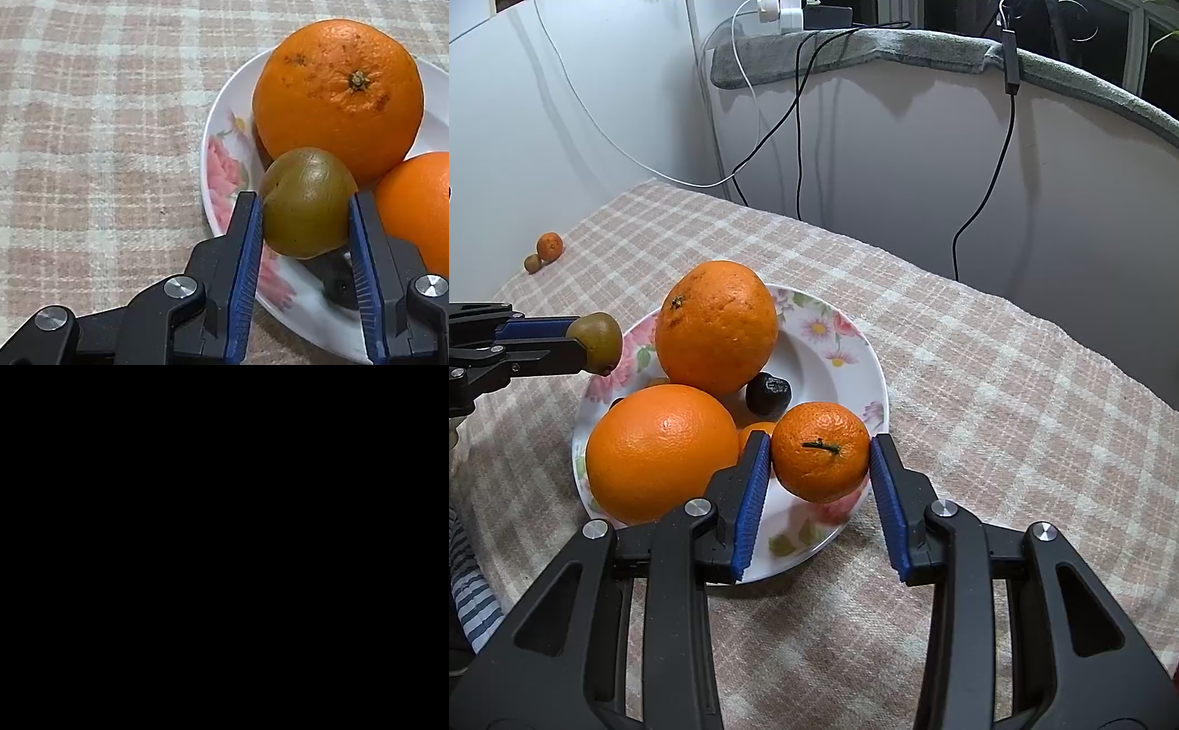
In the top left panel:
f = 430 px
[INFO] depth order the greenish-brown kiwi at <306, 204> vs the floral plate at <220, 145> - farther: the floral plate
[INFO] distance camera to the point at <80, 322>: 84 mm
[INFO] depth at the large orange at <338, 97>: 157 mm
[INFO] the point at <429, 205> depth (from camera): 145 mm
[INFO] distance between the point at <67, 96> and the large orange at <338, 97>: 144 mm
